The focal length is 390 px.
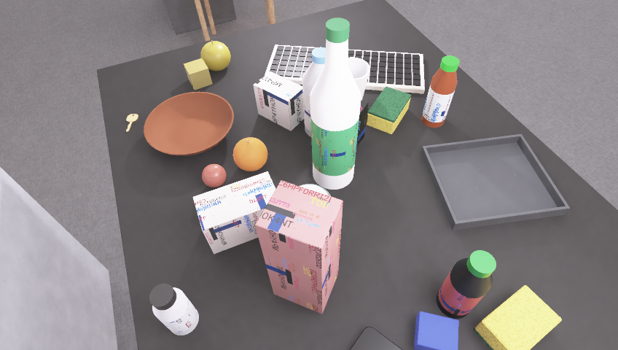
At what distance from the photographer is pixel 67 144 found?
6.539 ft

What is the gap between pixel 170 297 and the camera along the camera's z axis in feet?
1.587

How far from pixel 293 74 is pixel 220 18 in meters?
2.004

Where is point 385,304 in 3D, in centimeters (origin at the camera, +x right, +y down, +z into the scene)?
(11.2, 19.0, 57.0)

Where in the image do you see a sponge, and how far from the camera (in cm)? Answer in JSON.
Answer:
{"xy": [517, 322], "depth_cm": 50.9}

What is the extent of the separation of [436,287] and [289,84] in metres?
0.452

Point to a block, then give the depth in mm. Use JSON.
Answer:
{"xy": [198, 74], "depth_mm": 857}

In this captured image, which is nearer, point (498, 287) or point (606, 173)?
point (498, 287)

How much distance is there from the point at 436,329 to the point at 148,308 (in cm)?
41.4

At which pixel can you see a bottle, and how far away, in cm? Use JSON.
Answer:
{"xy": [441, 92], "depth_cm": 71.6}

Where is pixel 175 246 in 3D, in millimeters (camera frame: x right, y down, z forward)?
(-219, 117, 639)

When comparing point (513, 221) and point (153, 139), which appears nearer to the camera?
point (513, 221)

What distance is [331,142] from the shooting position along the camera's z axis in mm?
602

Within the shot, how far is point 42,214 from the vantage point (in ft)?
3.865

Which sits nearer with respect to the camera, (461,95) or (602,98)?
(461,95)

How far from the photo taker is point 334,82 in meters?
0.532

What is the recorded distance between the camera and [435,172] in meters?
0.690

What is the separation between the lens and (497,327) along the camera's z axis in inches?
19.94

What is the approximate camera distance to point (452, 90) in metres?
0.714

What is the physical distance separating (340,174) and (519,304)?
323 mm
